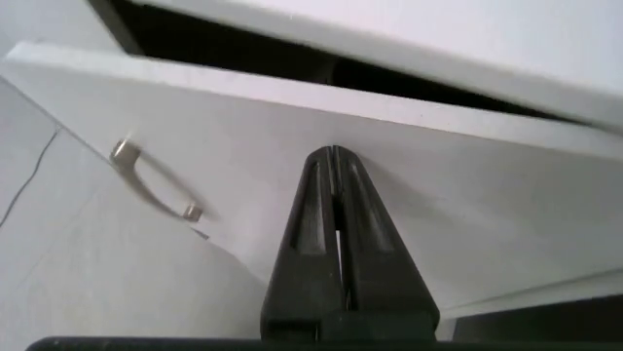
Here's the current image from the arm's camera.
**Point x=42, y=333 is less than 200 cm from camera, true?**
yep

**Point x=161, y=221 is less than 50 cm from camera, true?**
nope

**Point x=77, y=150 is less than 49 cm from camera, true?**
nope

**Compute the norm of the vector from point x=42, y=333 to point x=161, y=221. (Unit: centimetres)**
approximately 38.1 cm

